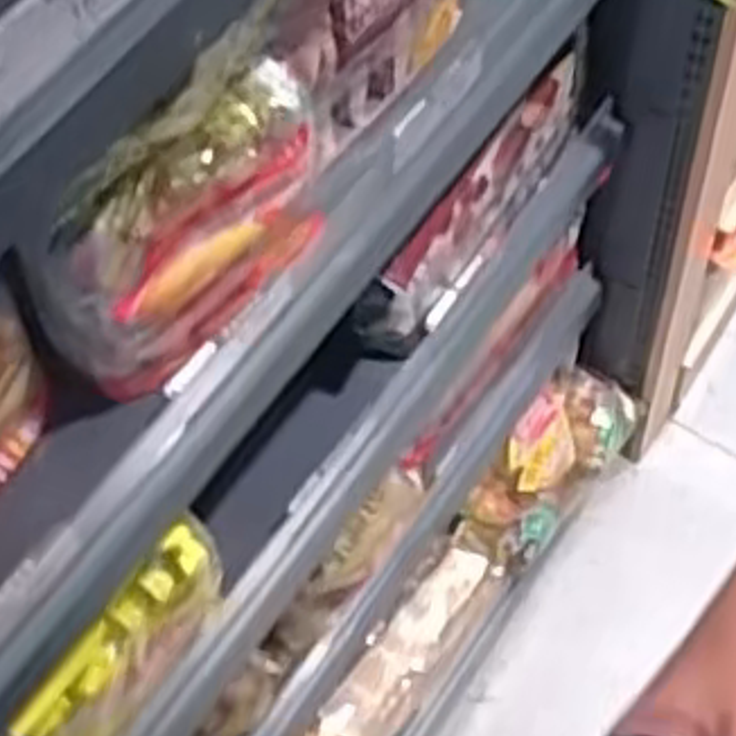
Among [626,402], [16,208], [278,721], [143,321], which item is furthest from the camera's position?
[626,402]

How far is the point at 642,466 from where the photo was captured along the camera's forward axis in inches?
70.63

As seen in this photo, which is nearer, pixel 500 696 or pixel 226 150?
pixel 226 150

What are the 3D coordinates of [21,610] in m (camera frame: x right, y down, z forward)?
(-0.174, 0.121, 0.734)

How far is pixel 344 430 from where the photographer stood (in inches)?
42.97

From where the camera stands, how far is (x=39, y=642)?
0.769 meters

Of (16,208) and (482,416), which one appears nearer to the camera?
(16,208)

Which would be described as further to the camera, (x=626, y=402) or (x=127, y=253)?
(x=626, y=402)

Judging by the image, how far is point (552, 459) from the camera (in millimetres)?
1522

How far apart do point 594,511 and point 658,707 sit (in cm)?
129.3

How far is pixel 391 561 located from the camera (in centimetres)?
129.2

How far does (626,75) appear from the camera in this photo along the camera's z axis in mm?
1229

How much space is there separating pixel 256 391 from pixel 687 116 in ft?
2.134

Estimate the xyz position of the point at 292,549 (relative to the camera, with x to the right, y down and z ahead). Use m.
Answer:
(-0.054, 0.133, 1.052)

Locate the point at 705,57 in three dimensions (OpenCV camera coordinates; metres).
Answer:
(0.315, -0.289, 1.252)

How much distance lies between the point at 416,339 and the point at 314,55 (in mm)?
373

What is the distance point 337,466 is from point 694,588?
86.3cm

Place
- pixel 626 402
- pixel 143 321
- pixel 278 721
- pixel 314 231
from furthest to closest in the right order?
pixel 626 402, pixel 278 721, pixel 314 231, pixel 143 321

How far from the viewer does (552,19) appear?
3.182 feet

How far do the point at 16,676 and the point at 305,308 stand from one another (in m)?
0.262

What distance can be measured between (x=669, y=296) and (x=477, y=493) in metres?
0.331

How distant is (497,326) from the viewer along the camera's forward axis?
52.83 inches

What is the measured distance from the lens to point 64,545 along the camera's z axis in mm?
740
